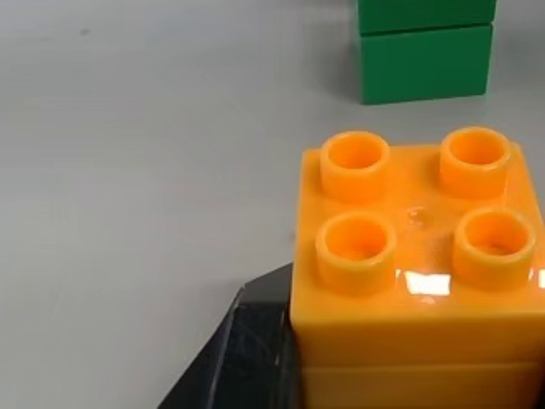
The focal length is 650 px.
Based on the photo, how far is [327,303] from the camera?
0.072m

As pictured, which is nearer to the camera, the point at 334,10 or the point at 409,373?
the point at 409,373

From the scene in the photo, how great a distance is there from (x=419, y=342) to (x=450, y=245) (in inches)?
0.50

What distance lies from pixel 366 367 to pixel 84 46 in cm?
14.1

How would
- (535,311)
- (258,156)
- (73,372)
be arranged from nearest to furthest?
(535,311) < (73,372) < (258,156)

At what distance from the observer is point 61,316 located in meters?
0.117

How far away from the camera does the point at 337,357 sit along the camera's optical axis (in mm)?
75

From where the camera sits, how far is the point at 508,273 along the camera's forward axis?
2.66 inches

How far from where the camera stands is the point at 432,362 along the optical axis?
74mm

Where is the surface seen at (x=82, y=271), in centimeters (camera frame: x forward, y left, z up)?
(12.4, 3.5, -1.3)

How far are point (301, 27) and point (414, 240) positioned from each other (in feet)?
0.395

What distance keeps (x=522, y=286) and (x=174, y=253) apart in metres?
0.072

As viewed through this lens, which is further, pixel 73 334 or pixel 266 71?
pixel 266 71

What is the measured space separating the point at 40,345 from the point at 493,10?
11.4 centimetres

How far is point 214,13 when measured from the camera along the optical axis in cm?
19.4

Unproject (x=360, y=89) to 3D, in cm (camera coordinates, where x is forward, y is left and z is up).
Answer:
(15.8, -2.1, 2.8)

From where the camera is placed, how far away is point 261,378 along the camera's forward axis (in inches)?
2.64

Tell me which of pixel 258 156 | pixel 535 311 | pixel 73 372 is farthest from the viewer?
pixel 258 156

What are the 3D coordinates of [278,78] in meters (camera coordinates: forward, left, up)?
(0.169, -0.002, 0.032)

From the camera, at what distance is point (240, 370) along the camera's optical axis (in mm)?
69

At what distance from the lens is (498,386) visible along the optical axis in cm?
7.7

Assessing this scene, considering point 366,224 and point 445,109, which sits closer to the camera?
point 366,224
